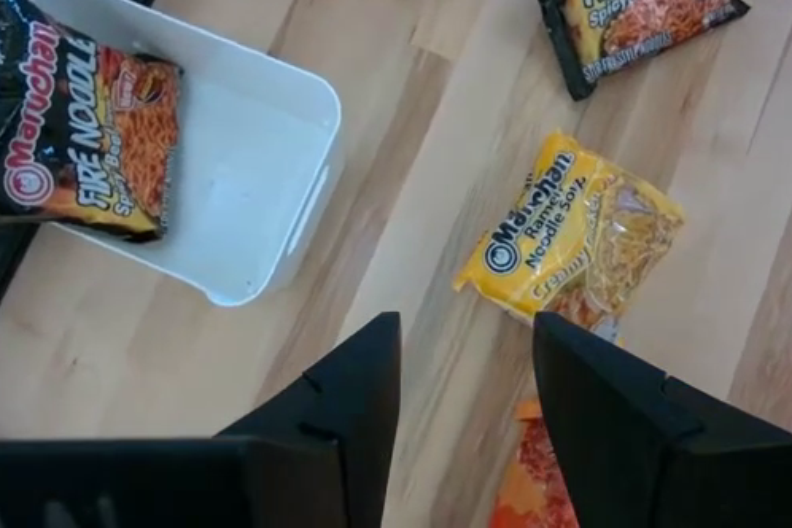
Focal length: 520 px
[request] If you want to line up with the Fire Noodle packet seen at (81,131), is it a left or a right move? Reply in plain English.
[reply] Compared with the jaws, the Fire Noodle packet seen at (81,131) is off to the left.
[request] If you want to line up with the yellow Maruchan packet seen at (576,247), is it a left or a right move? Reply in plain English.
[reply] Compared with the jaws, the yellow Maruchan packet seen at (576,247) is off to the right.
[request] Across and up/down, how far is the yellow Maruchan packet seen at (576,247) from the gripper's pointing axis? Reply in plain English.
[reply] To line the gripper up with the yellow Maruchan packet seen at (576,247) in its own frame, it should move 3.5 inches right and 2.2 inches down.
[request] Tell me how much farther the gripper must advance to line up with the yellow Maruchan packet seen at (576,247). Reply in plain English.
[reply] Counting only the direction the gripper points, the yellow Maruchan packet seen at (576,247) is ahead of the jaw tips by 8.2 inches.
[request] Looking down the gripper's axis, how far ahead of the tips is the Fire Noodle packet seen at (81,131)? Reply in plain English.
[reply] Along where the gripper points, the separation between its tips and the Fire Noodle packet seen at (81,131) is 8.1 inches.
